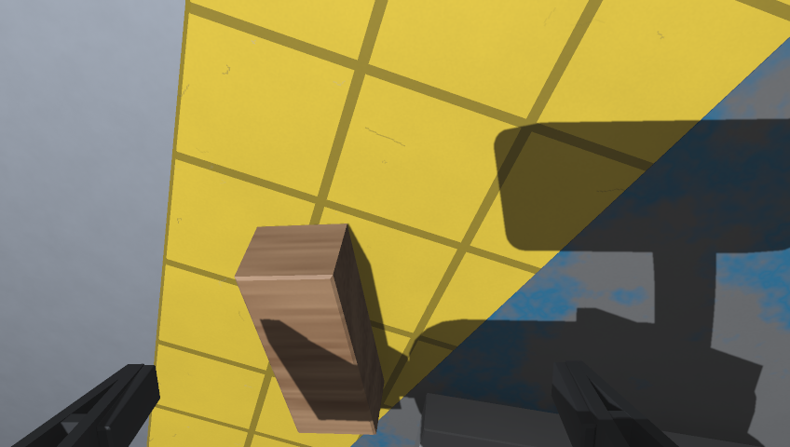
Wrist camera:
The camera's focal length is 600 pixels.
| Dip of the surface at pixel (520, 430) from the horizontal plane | 90 deg |
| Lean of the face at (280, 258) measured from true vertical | 0 deg |
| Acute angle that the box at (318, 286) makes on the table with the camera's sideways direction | 82 deg |
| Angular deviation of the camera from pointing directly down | 39 deg |
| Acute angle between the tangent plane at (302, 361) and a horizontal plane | 0 deg |
